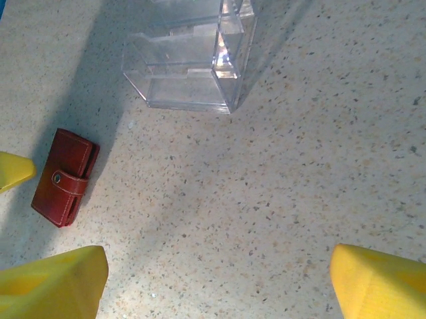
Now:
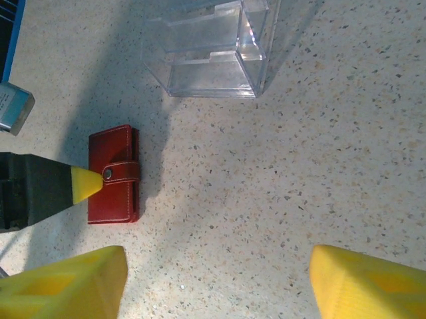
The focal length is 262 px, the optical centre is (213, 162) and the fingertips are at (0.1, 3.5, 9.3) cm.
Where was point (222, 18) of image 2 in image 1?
[200, 38]
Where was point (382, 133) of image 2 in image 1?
[341, 151]
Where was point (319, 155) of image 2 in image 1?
[286, 169]
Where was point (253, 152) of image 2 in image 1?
[225, 164]
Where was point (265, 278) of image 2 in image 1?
[233, 286]
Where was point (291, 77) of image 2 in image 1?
[263, 95]
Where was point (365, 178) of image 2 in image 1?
[326, 191]
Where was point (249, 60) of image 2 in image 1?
[225, 77]
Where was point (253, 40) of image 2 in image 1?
[228, 59]
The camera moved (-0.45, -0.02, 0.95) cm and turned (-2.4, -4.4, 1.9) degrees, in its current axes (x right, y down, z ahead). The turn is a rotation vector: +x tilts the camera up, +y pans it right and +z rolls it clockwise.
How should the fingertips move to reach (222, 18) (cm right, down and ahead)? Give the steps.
Match in image 1: (200, 38)
Lens distortion: small
Corrected for the turn = (200, 38) rotated by (2.4, 4.4, -1.9) degrees = (216, 25)
Disparity in y = 25 - 18 = 7 px, too small to triangulate
Depth ~ 20.6 cm
Right of the camera = (x - centre x) * depth / focal length = (222 - 213) * 20.6 / 262 = 0.7 cm
Down from the camera = (y - centre y) * depth / focal length = (18 - 162) * 20.6 / 262 = -11.3 cm
From the fingertips = (right, down, depth) - fingertips = (0.7, -11.3, 20.6) - (0.1, 3.5, 9.3) = (0.6, -14.8, 11.3) cm
Would closing now pinch that exact spot? no
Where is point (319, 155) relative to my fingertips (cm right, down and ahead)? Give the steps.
Match in image 1: (286, 169)
Lens distortion: small
Corrected for the turn = (286, 169) rotated by (2.4, 4.4, -1.9) degrees = (308, 155)
Disparity in x = 308 - 319 = -11 px
Pixels from centre = 308 - 213 = 95 px
Depth = (focal length * move right - pixels from centre * move ahead) / disparity = (262 * (-0.45) - 95 * 0.95) / (-11) = (-117.9 - 90.25) / (-11) = -208.15 / (-11) = 18.9 cm
Right of the camera = (x - centre x) * depth / focal length = (319 - 213) * 18.9 / 262 = 7.6 cm
Down from the camera = (y - centre y) * depth / focal length = (155 - 162) * 18.9 / 262 = -0.5 cm
From the fingertips = (right, down, depth) - fingertips = (7.6, -0.5, 18.9) - (0.1, 3.5, 9.3) = (7.5, -4.0, 9.6) cm
Would closing now pinch that exact spot? no
